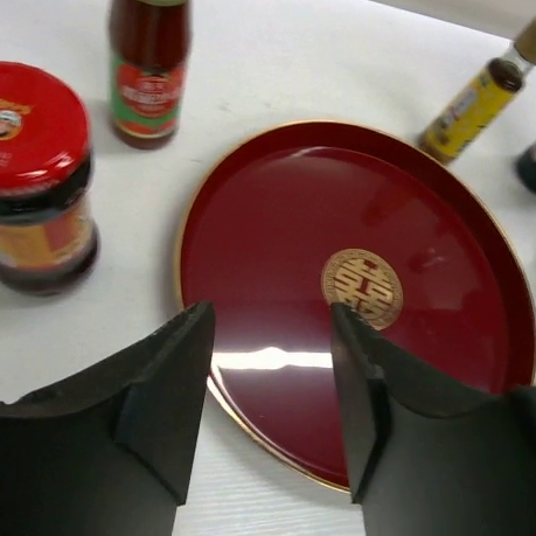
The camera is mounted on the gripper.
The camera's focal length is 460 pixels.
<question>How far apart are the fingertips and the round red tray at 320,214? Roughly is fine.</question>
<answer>24 centimetres</answer>
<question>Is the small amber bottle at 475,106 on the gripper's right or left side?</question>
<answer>right</answer>
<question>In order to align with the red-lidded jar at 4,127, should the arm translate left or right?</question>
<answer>left</answer>
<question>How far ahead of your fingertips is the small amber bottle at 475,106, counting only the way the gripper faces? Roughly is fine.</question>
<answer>28 centimetres</answer>
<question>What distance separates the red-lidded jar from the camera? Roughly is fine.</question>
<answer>19 centimetres</answer>
